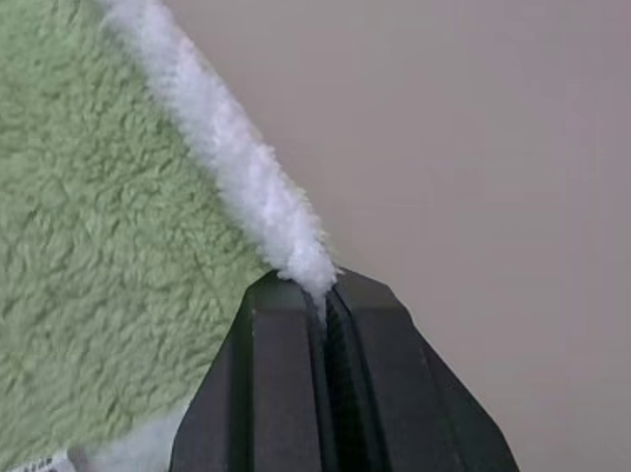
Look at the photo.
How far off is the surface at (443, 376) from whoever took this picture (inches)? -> It's about 3.0 inches away.
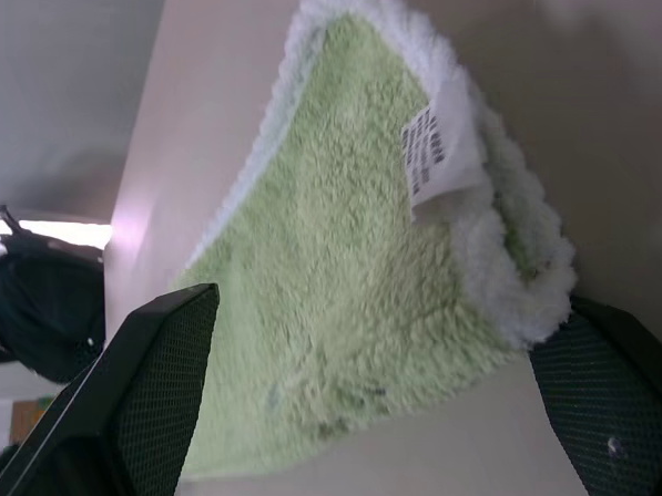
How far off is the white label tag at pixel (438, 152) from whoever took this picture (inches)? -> It's about 3.3 inches away.
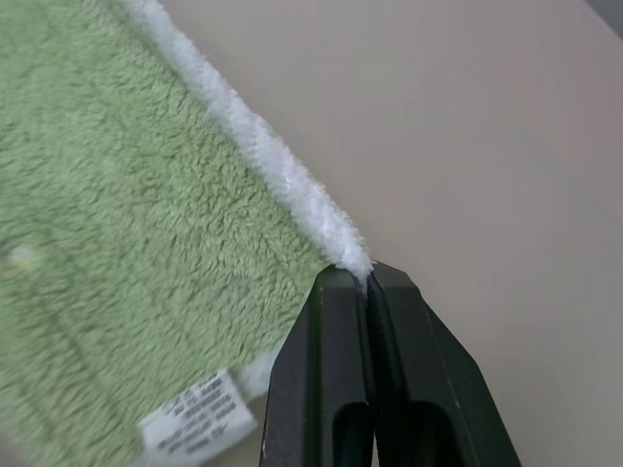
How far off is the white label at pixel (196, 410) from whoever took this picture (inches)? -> It's about 3.7 inches away.
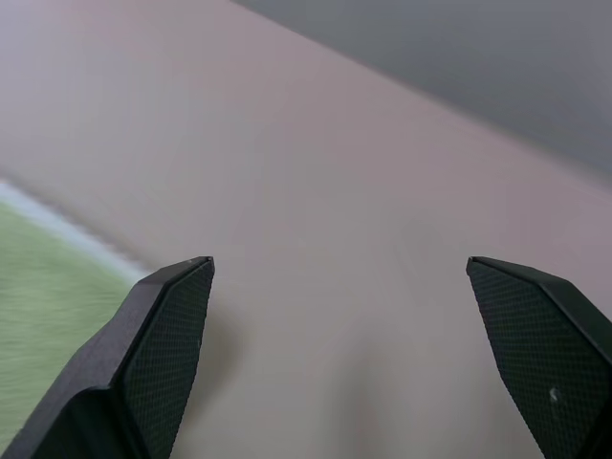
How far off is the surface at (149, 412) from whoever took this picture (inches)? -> It's about 2.5 inches away.
